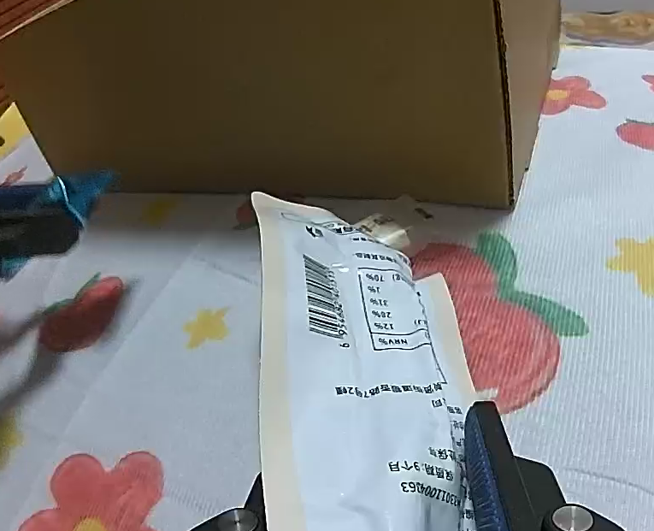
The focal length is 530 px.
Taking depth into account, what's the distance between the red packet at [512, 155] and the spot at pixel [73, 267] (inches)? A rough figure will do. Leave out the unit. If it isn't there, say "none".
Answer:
none
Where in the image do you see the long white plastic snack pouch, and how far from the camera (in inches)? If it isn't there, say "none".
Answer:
[356, 408], 4 inches
